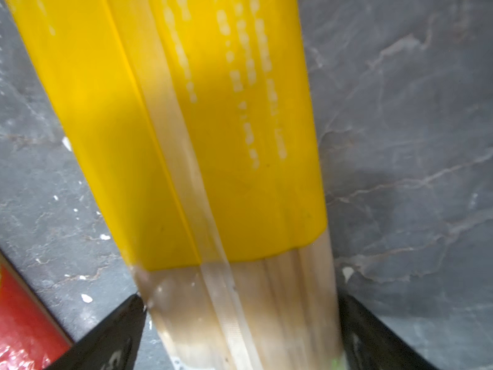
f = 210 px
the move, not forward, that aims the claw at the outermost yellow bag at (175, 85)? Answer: Left 1.6 cm; up 8.5 cm.
